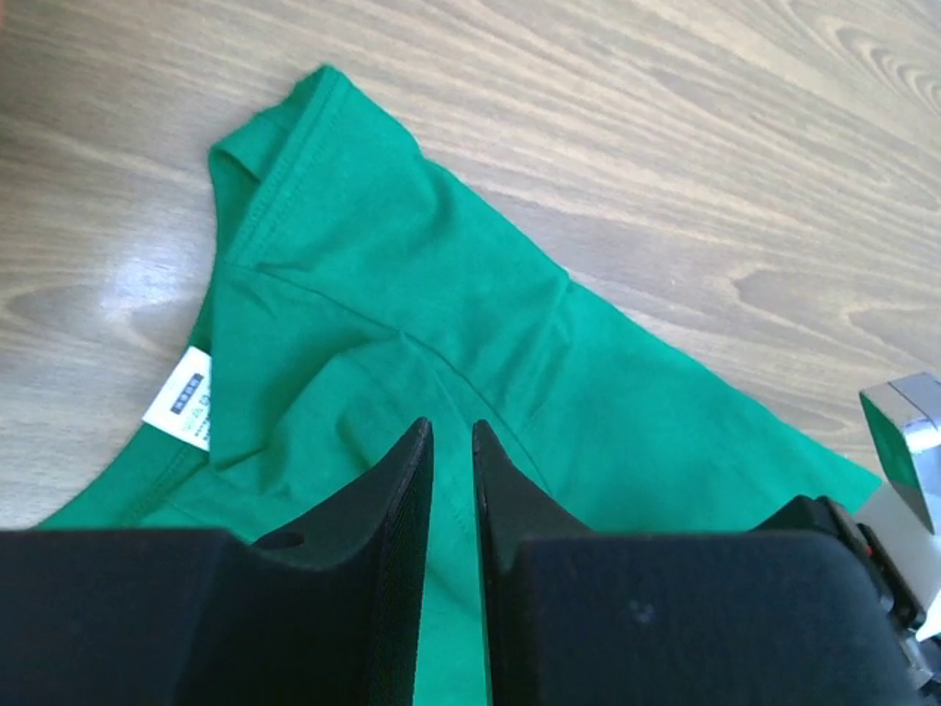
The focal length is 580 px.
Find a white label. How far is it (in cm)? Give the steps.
Position in the image: (178, 412)
Edges: (173, 436), (210, 364)
Size in pixels = sqrt((210 - 173)^2 + (436 - 364)^2) = 81 px
Actual size: about 2.9 cm
Distance = focal length * actual size / size in pixels = 580 * 2.9 / 81 = 20.8 cm
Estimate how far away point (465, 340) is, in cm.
25.4
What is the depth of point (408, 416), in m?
0.243
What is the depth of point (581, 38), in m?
0.279
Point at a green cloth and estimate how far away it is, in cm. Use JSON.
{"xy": [377, 300], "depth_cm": 23.5}
